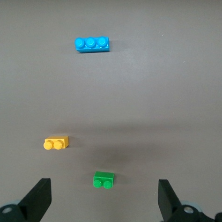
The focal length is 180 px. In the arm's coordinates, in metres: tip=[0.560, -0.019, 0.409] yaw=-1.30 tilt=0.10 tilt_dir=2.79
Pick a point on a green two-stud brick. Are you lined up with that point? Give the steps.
Green two-stud brick: pixel (104, 180)
Where the gripper would land: (121, 111)
Gap right in the image ≈ -0.056 m
Gap up in the image ≈ -0.210 m
Image right, in the arm's axes = (cos(yaw), sin(yaw)) = (cos(-1.30), sin(-1.30)) = (0.267, -0.964)
Image up, in the arm's axes = (-sin(yaw), cos(yaw)) = (0.964, 0.267)
Move = gap right × image right + gap up × image up = -0.056 × (0.267, -0.964) + (-0.210) × (0.964, 0.267) = (-0.217, -0.002) m
Goal = tip + move = (0.560, -0.019) + (-0.217, -0.002) = (0.343, -0.021) m
Distance to move = √((-0.217)² + (-0.002)²) = 0.217 m
Lined up (within 0.02 m)? 0.217 ≥ 0.02, so no
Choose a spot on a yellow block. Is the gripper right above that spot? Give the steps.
Yellow block: pixel (55, 142)
Where the gripper would land: (121, 111)
Gap right in the image ≈ -0.198 m
Gap up in the image ≈ -0.085 m
Image right, in the arm's axes = (cos(yaw), sin(yaw)) = (cos(-1.30), sin(-1.30)) = (0.267, -0.964)
Image up, in the arm's axes = (-sin(yaw), cos(yaw)) = (0.964, 0.267)
Move = gap right × image right + gap up × image up = -0.198 × (0.267, -0.964) + (-0.085) × (0.964, 0.267) = (-0.135, 0.168) m
Goal = tip + move = (0.560, -0.019) + (-0.135, 0.168) = (0.425, 0.149) m
Distance to move = √((-0.135)² + 0.168²) = 0.216 m
Lined up (within 0.02 m)? 0.216 ≥ 0.02, so no
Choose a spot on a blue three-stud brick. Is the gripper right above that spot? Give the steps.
Blue three-stud brick: pixel (91, 43)
Where the gripper would land: (121, 111)
Gap right in the image ≈ -0.079 m
Gap up in the image ≈ 0.197 m
Image right, in the arm's axes = (cos(yaw), sin(yaw)) = (cos(-1.30), sin(-1.30)) = (0.267, -0.964)
Image up, in the arm's axes = (-sin(yaw), cos(yaw)) = (0.964, 0.267)
Move = gap right × image right + gap up × image up = -0.079 × (0.267, -0.964) + 0.197 × (0.964, 0.267) = (0.169, 0.129) m
Goal = tip + move = (0.560, -0.019) + (0.169, 0.129) = (0.729, 0.110) m
Distance to move = √(0.169² + 0.129²) = 0.213 m
Lined up (within 0.02 m)? 0.213 ≥ 0.02, so no
